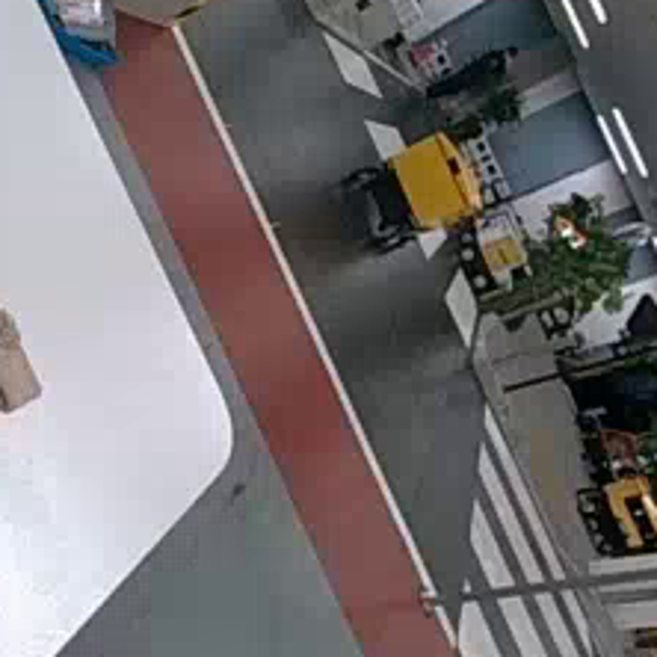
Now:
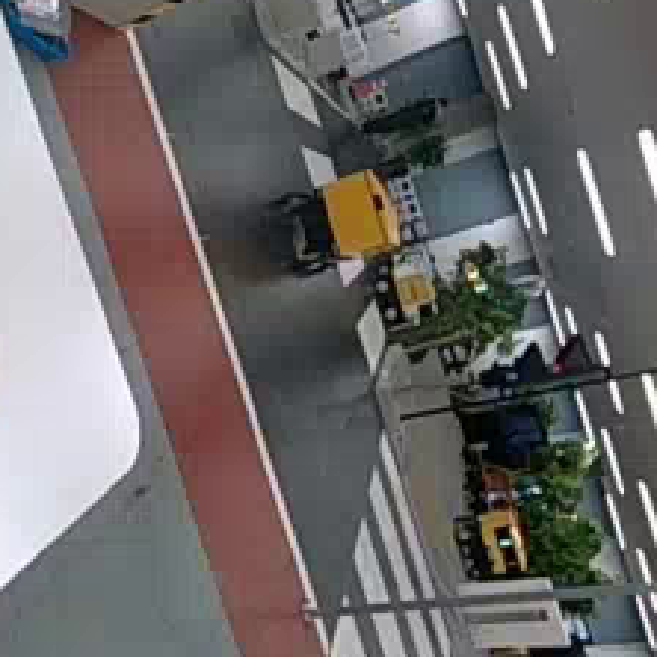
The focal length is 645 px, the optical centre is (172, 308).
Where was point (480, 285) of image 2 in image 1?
[577, 240]
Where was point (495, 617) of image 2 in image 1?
[637, 594]
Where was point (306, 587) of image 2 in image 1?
[422, 575]
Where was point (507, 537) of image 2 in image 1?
[640, 507]
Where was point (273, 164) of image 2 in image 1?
[337, 141]
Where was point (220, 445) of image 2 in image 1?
[315, 435]
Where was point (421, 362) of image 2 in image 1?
[520, 329]
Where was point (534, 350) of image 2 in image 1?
[648, 303]
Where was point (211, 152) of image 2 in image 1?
[272, 137]
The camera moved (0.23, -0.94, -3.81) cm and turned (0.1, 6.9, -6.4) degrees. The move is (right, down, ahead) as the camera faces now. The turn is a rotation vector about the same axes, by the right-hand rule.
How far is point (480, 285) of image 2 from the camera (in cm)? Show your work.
Same point in image 1: (577, 240)
Lens distortion: small
Without the rotation = (577, 240) rotated by (-0.1, -6.9, 6.4) degrees = (480, 284)
Shift in y = 284 − 285 = -1 px, too small to triangulate
Depth by eye ≈ 836.8 cm
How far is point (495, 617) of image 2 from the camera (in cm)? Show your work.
Same point in image 1: (637, 594)
Lens distortion: too large to triangulate
Depth by eye ≈ 620.3 cm
